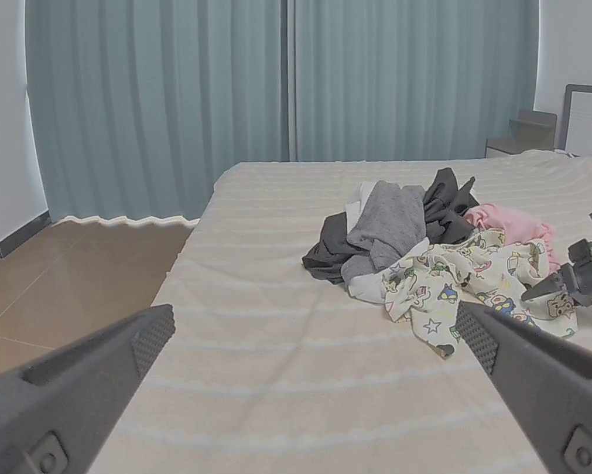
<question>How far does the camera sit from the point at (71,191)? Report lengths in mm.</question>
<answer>1642 millimeters</answer>
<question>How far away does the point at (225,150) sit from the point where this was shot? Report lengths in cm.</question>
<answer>159.9 centimeters</answer>
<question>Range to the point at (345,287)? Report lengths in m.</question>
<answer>0.576 meters</answer>
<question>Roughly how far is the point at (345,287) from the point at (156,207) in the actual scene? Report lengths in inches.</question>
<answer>60.4 inches</answer>
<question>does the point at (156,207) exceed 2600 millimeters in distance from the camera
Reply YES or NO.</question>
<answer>NO</answer>
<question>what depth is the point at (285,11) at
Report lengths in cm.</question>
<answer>125.9 centimeters</answer>
